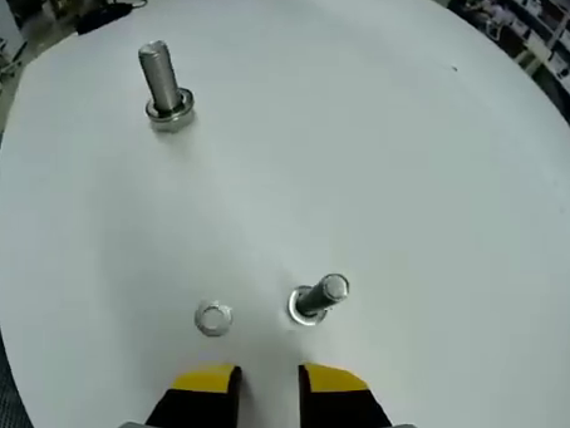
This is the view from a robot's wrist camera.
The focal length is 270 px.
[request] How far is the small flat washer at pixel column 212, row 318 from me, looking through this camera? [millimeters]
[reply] 135 mm.
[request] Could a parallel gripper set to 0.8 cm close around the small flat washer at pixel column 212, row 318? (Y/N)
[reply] N.
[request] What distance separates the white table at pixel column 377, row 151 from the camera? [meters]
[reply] 0.174 m.
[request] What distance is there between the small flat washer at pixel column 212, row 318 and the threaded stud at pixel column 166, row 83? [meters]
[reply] 0.150 m.
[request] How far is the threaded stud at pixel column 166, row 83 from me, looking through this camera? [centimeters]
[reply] 14.2 cm.
